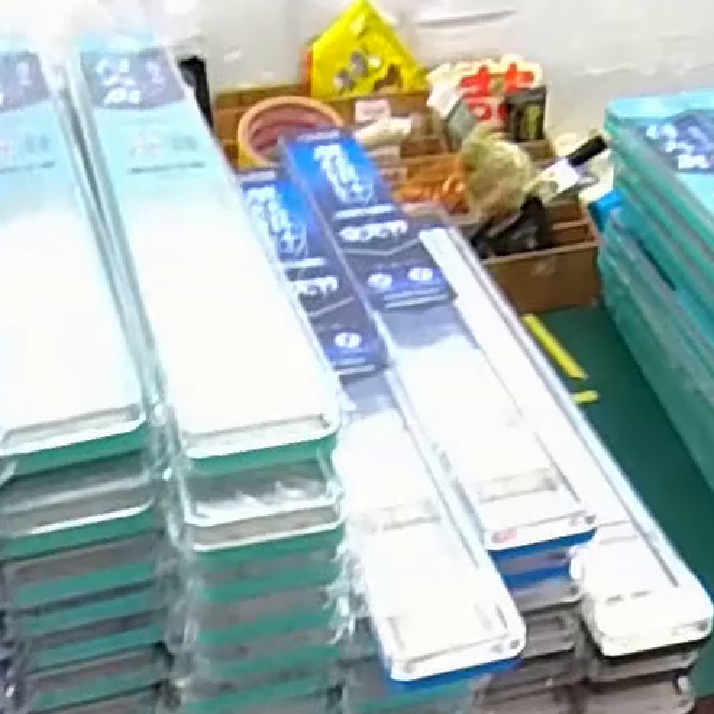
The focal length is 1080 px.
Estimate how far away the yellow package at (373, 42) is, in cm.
93.5
